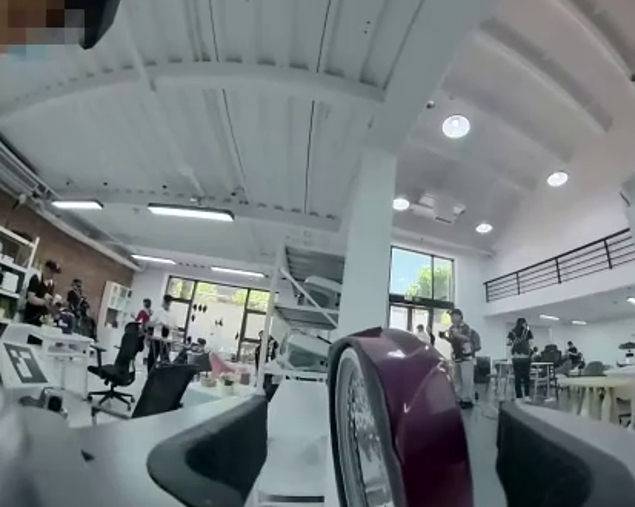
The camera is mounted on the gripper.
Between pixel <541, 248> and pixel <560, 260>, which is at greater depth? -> Pixel <541, 248> is further away.
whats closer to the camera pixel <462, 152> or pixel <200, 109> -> Pixel <200, 109>, it seems.
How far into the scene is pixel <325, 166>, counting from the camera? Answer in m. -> Approximately 2.41 metres.
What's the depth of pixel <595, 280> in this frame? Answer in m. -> Estimated at 2.90 metres.
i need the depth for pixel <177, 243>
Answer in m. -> Somewhere near 5.12 metres.
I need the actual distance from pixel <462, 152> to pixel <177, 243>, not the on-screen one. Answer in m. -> That's roughly 7.11 metres.
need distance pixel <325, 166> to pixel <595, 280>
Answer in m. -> Somewhere around 6.30 metres.
